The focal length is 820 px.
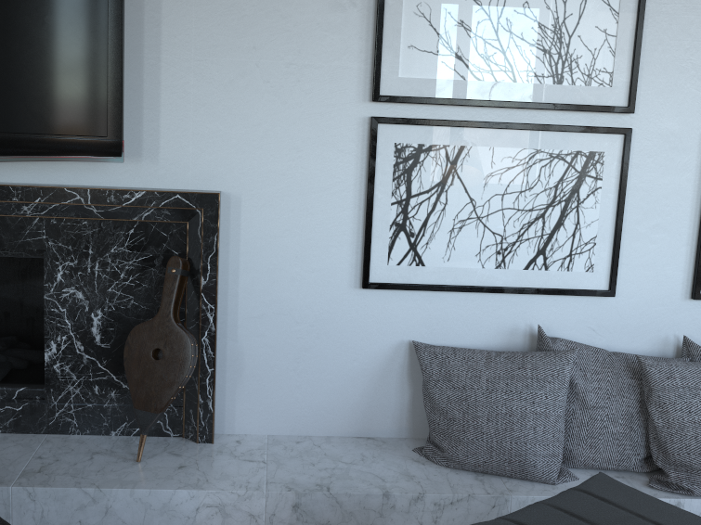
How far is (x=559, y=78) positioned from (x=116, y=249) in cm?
141

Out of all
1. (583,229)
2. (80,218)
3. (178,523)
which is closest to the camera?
(178,523)

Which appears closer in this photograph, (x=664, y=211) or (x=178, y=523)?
(x=178, y=523)

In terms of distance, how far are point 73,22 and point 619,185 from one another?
1.66 metres

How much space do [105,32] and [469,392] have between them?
57.1 inches

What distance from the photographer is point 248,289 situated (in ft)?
8.22

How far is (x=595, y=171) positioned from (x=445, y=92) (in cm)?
52

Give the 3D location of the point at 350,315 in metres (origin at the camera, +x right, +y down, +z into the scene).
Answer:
(0.00, 0.16, 2.55)

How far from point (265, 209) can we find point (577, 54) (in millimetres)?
1033

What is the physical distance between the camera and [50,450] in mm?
2393

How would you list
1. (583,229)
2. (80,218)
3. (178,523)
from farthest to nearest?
(583,229)
(80,218)
(178,523)

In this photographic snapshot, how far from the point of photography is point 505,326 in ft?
8.53

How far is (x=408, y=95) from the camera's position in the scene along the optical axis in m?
2.42

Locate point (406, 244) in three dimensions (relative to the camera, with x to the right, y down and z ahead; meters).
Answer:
(0.17, -0.06, 2.51)

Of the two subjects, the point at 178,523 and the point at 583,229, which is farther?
the point at 583,229

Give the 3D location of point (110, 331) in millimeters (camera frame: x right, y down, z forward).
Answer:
(-723, 208, 2457)

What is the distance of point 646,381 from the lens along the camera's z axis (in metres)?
2.45

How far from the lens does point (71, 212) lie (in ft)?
7.76

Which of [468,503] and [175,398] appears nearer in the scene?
[468,503]

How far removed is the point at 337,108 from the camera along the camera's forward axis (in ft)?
7.96

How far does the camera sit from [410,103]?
95.7 inches

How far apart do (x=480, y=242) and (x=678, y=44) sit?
32.7 inches

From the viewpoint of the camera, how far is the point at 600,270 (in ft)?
8.45
